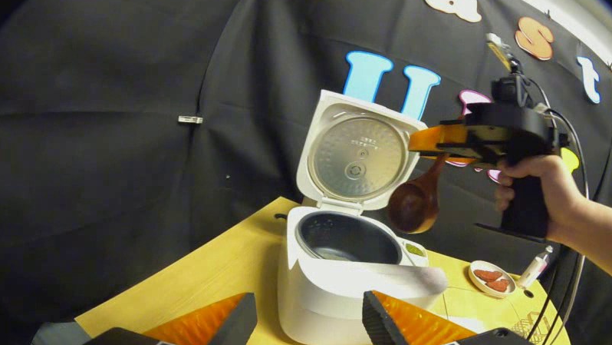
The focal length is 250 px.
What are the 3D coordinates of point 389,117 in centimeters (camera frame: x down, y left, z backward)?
(-12.4, -16.1, -44.8)

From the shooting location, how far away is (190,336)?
3.08 inches

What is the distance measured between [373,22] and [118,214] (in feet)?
3.883

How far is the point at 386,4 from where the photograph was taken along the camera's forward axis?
0.692 meters

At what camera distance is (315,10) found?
76.5 cm

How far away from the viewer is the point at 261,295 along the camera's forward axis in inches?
15.63

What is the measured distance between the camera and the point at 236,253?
1.644 feet

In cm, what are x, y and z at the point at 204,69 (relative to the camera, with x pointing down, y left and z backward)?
(-44.6, 38.2, -79.8)

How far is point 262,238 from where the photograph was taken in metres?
0.589

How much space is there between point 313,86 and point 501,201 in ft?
2.480

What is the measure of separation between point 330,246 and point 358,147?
0.252 m

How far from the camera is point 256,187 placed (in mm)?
949

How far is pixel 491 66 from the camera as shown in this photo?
0.628 m

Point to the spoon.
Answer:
(417, 203)

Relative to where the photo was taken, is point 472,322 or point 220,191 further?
point 220,191

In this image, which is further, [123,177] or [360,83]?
[360,83]

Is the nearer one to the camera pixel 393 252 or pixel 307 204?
pixel 393 252

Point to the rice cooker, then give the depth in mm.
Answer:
[345, 273], 255 mm

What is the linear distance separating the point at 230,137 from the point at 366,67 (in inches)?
22.81
